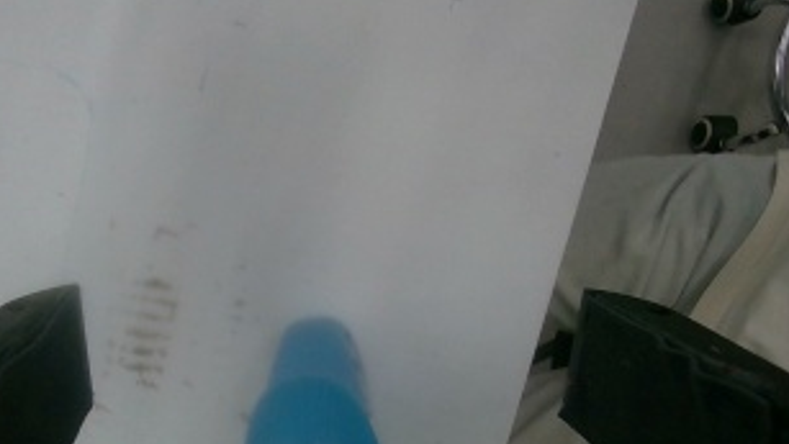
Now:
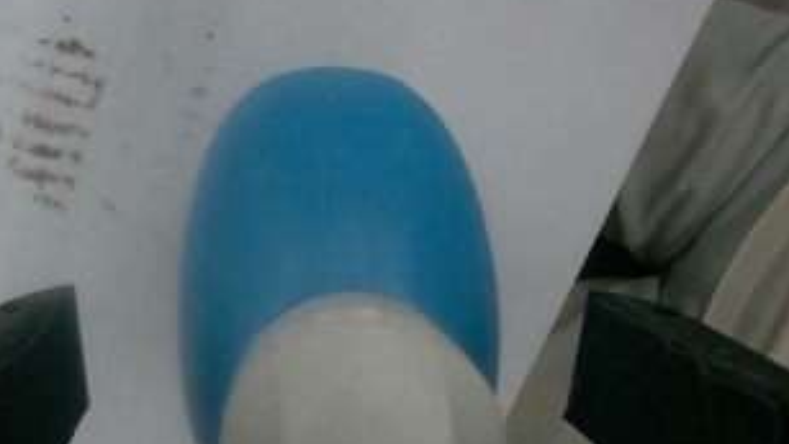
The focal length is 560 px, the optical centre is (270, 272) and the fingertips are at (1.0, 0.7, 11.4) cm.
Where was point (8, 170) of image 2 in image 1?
[119, 366]
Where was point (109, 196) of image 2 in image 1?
[186, 376]
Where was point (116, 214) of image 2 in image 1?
[192, 387]
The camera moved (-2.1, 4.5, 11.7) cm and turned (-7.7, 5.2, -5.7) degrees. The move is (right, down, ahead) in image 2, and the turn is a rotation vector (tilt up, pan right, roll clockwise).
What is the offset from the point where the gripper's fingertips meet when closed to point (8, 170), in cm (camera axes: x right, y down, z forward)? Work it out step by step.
Match in image 1: (119, 366)
Lens distortion: small
Without the rotation = (119, 366) rotated by (7.7, -5.2, 5.7) degrees = (60, 273)
Parallax in y = 273 - 170 = 103 px
Pixels from centre = 273 - 272 = 1 px
Depth = (focal length · move down - pixels from centre · move ahead) / parallax = (560 · 4.5 - 1 · 11.7) / 103 = (2520 - 11.7) / 103 = 2508.3 / 103 = 24.4 cm
Right of the camera = (x - centre x) · depth / focal length = (8 - 270) · 24.4 / 560 = -11.4 cm
Down from the camera = (y - centre y) · depth / focal length = (170 - 272) · 24.4 / 560 = -4.4 cm
Offset = (right, down, depth) - fingertips = (-11.4, -4.4, 24.4) - (1.0, 0.7, 11.4) = (-12.4, -5.1, 13.0) cm
Between the fingers? no
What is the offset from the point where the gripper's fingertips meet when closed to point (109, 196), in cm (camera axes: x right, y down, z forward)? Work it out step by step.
Match in image 1: (186, 376)
Lens distortion: small
Without the rotation = (186, 376) rotated by (7.7, -5.2, 5.7) degrees = (129, 289)
Parallax in y = 289 - 196 = 93 px
Pixels from centre = 289 - 272 = 17 px
Depth = (focal length · move down - pixels from centre · move ahead) / parallax = (560 · 4.5 - 17 · 11.7) / 93 = (2520 - 198.9) / 93 = 2321.1 / 93 = 25.0 cm
Right of the camera = (x - centre x) · depth / focal length = (109 - 270) · 25.0 / 560 = -7.2 cm
Down from the camera = (y - centre y) · depth / focal length = (196 - 272) · 25.0 / 560 = -3.4 cm
Offset = (right, down, depth) - fingertips = (-7.2, -3.4, 25.0) - (1.0, 0.7, 11.4) = (-8.2, -4.1, 13.6) cm
Between the fingers? no
